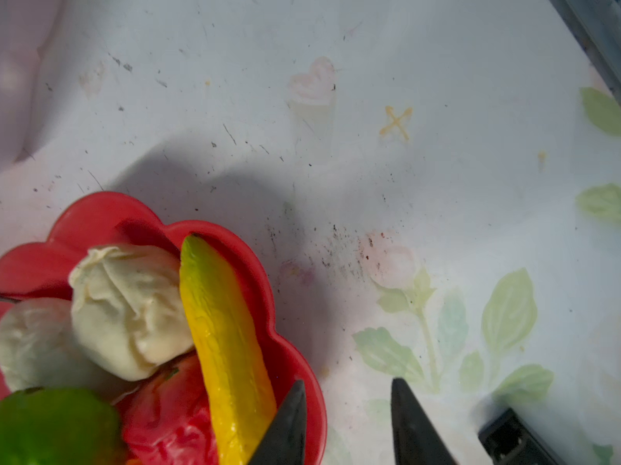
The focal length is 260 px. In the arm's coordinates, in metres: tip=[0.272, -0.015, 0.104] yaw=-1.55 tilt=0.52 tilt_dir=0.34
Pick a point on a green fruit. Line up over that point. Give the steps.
Green fruit: at (45, 427)
Going straight down, the gripper lands at: (365, 319)
Offset right in the picture ≈ -0.138 m
Offset up in the picture ≈ -0.030 m
Picture right, in the arm's axes = (cos(yaw), sin(yaw)) = (cos(-1.55), sin(-1.55)) = (0.021, -1.000)
Picture up, in the arm's axes = (-sin(yaw), cos(yaw)) = (1.000, 0.021)
Move = offset right * picture right + offset up * picture up = -0.138 * (0.021, -1.000) + (-0.030) * (1.000, 0.021) = (-0.033, 0.137) m
New position = tip + move = (0.272, -0.015) + (-0.033, 0.137) = (0.239, 0.122) m
Length of the move = sqrt((-0.033)^2 + 0.137^2) = 0.141 m
Lined up before the move (within 0.02 m)? 0.141 >= 0.02, so no
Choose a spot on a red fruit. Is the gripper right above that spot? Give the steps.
Red fruit: at (167, 428)
Going straight down, the gripper lands at: (365, 319)
Offset right in the picture ≈ -0.099 m
Offset up in the picture ≈ -0.043 m
Picture right, in the arm's axes = (cos(yaw), sin(yaw)) = (cos(-1.55), sin(-1.55)) = (0.021, -1.000)
Picture up, in the arm's axes = (-sin(yaw), cos(yaw)) = (1.000, 0.021)
Move = offset right * picture right + offset up * picture up = -0.099 * (0.021, -1.000) + (-0.043) * (1.000, 0.021) = (-0.045, 0.098) m
New position = tip + move = (0.272, -0.015) + (-0.045, 0.098) = (0.227, 0.083) m
Length of the move = sqrt((-0.045)^2 + 0.098^2) = 0.108 m
Lined up (within 0.02 m)? 0.108 >= 0.02, so no
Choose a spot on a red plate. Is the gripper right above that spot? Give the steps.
Red plate: at (107, 218)
Going straight down, the gripper lands at: (365, 319)
Offset right in the picture ≈ -0.164 m
Offset up in the picture ≈ 0.064 m
Picture right, in the arm's axes = (cos(yaw), sin(yaw)) = (cos(-1.55), sin(-1.55)) = (0.021, -1.000)
Picture up, in the arm's axes = (-sin(yaw), cos(yaw)) = (1.000, 0.021)
Move = offset right * picture right + offset up * picture up = -0.164 * (0.021, -1.000) + 0.064 * (1.000, 0.021) = (0.061, 0.165) m
New position = tip + move = (0.272, -0.015) + (0.061, 0.165) = (0.333, 0.150) m
Length of the move = sqrt(0.061^2 + 0.165^2) = 0.176 m
Lined up (within 0.02 m)? 0.176 >= 0.02, so no
